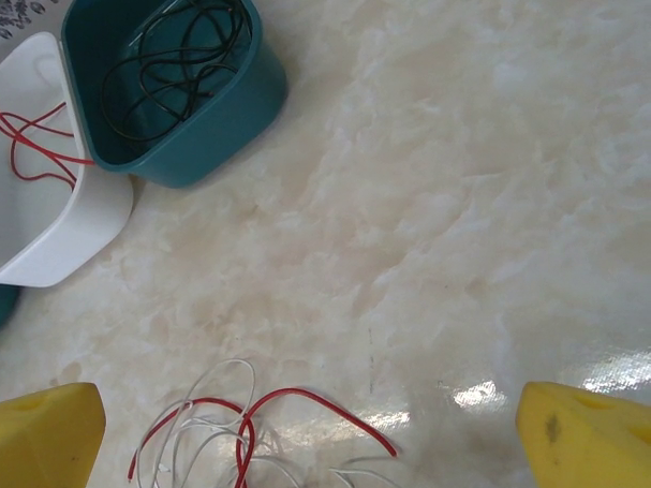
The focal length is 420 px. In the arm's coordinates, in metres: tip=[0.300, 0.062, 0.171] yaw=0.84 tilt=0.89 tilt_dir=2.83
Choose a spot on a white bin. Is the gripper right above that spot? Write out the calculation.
White bin: at (52, 242)
Spot straight below the gripper: (440, 396)
Gap right in the image ≈ -0.273 m
Gap up in the image ≈ 0.113 m
Image right, in the arm's axes = (cos(yaw), sin(yaw)) = (cos(0.84), sin(0.84)) = (0.667, 0.745)
Image up, in the arm's axes = (-sin(yaw), cos(yaw)) = (-0.745, 0.667)
Move = gap right · image right + gap up · image up = -0.273 · (0.667, 0.745) + 0.113 · (-0.745, 0.667) = (-0.266, -0.128) m
Target = tip + move = (0.300, 0.062) + (-0.266, -0.128) = (0.034, -0.066) m
Distance to move = √((-0.266)² + (-0.128)²) = 0.295 m
Lined up (within 0.02 m)? 0.295 ≥ 0.02, so no
